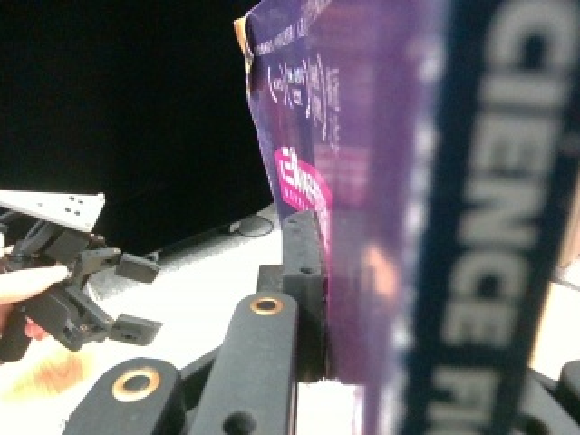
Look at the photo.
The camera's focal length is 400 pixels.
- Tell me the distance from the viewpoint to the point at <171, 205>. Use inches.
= 58
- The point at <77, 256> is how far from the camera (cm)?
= 36
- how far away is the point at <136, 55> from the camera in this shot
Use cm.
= 119
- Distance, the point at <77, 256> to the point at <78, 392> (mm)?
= 121
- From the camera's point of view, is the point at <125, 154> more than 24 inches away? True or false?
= true
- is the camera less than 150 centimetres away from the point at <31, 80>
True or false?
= true
